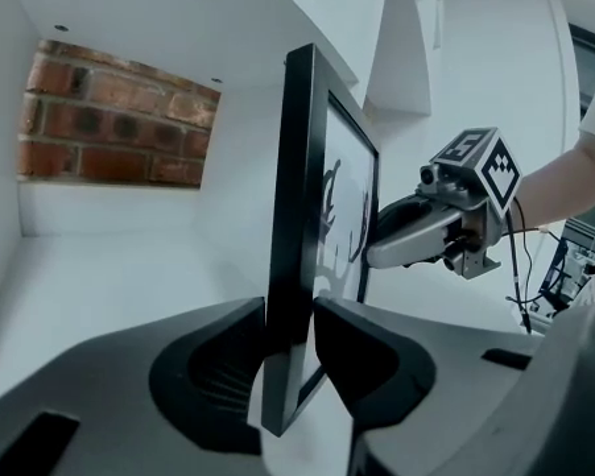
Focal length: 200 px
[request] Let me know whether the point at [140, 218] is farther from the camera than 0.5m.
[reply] no
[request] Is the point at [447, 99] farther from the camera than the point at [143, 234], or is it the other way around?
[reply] The point at [447, 99] is the more distant one.
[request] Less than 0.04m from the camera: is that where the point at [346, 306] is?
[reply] no
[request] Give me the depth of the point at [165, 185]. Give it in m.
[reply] 0.319m or so.
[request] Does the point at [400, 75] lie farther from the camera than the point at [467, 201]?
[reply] yes
